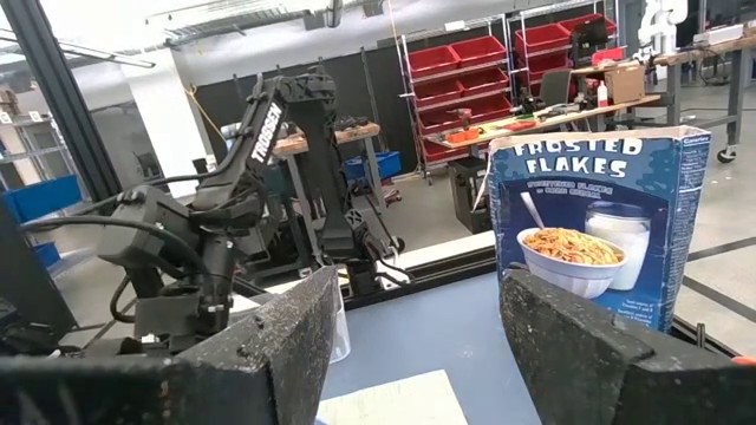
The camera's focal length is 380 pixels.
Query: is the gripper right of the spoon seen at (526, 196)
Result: no
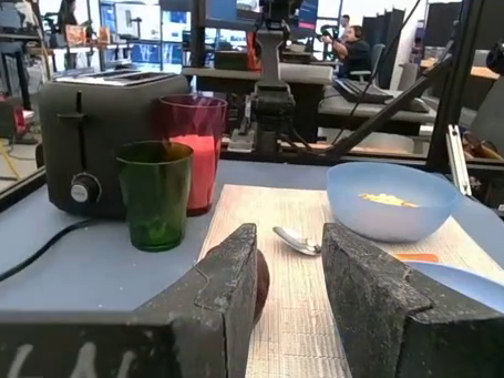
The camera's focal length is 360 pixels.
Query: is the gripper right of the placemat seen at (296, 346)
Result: no
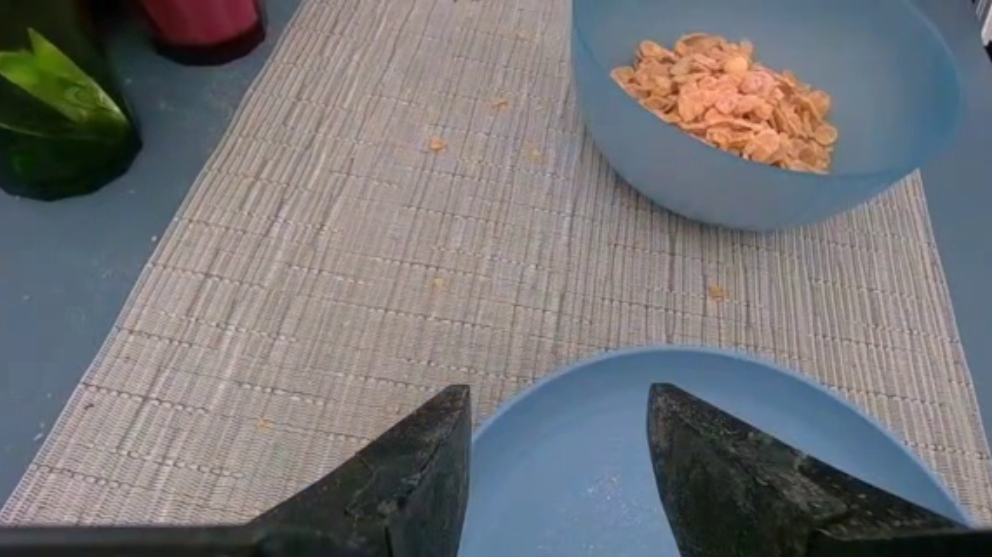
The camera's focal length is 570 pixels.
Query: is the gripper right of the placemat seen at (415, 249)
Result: yes
